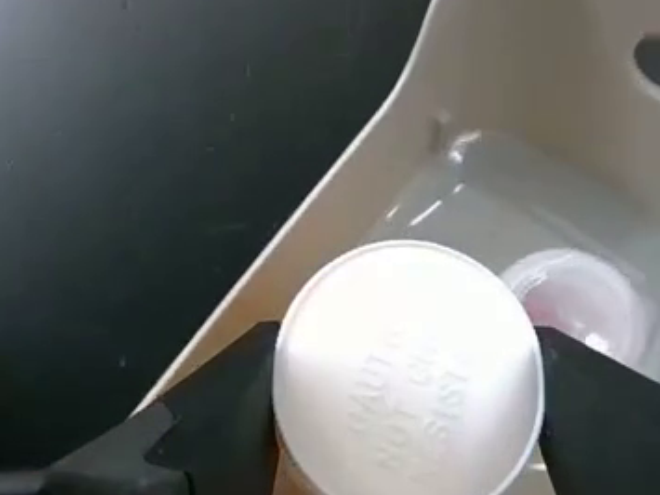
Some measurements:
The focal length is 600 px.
Distance of pixel (618,240) from the lens? No need to be exact. Tell me briefly.

Close to 179 millimeters.

What's the camera's distance to pixel (618,460)? No need to be exact. Tell me briefly.

It's about 74 millimeters away.

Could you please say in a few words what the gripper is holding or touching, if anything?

An object with a round white lid

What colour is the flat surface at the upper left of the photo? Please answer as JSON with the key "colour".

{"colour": "black"}

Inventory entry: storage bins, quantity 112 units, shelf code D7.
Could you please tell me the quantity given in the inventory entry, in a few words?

112 units

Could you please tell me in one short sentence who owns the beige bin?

I'm sorry, but the photo can't show who owns it.

The white-capped bottle seen at (408,382) is how far from the camera? No need to be exact. Tell me briefly.

Around 91 millimeters.

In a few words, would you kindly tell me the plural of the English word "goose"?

It is "geese".

